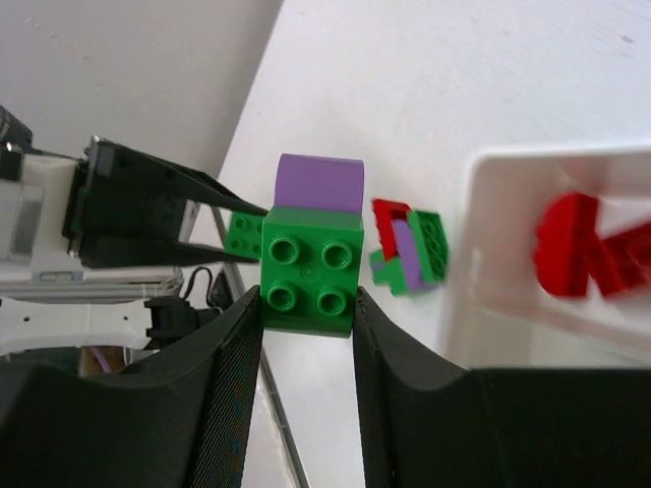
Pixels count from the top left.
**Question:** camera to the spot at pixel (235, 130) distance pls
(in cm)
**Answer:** 75.3 cm

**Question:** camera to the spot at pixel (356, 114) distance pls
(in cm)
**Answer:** 45.3 cm

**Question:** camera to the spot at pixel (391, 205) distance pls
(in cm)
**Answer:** 36.7 cm

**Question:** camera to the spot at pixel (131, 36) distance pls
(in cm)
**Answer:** 62.8 cm

